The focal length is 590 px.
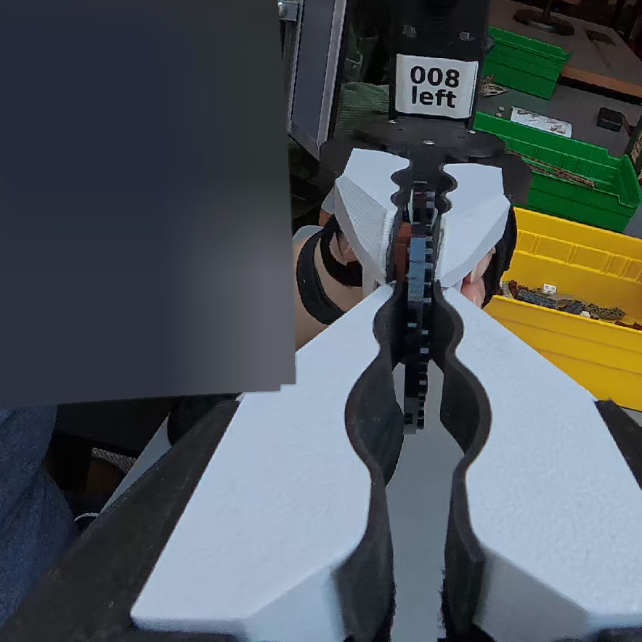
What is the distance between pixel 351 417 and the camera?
93mm

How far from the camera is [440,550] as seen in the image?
0.42m

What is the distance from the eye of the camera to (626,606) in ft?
0.19

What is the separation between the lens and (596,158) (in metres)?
0.91

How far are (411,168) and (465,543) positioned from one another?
0.19m

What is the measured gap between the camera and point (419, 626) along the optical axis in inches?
14.62

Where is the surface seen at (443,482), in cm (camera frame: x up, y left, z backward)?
(-13.4, -10.5, -46.7)

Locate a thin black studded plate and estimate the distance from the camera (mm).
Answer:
(415, 356), 133 mm

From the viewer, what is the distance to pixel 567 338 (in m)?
0.52

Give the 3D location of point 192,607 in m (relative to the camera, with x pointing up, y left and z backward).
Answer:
(-0.032, 0.013, -0.068)

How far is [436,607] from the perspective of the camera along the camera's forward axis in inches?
15.06

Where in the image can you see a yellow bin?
[598,319]

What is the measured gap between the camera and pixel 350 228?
0.654 ft
